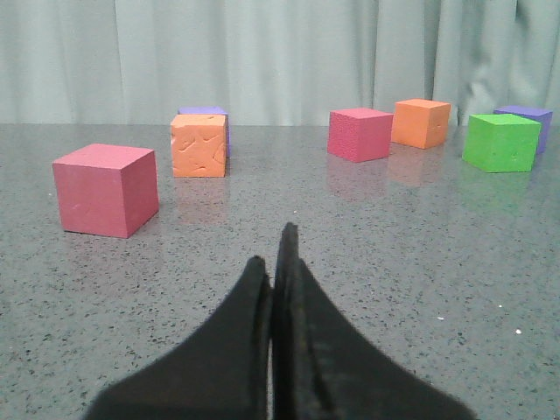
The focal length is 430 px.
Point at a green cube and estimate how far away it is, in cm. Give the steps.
Location: (501, 143)
Endpoints: (495, 172), (507, 114)
Size in pixels = sqrt((507 - 495)**2 + (172 - 114)**2) = 59 px
Physical size ~ 7.8 cm
Distance = focal length * physical size / size in pixels = 430 * 7.8 / 59 = 56.8 cm
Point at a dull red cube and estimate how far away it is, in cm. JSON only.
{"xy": [105, 189], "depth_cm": 34.4}
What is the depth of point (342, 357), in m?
0.071
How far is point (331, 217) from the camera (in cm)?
40.3
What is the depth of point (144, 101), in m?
0.754
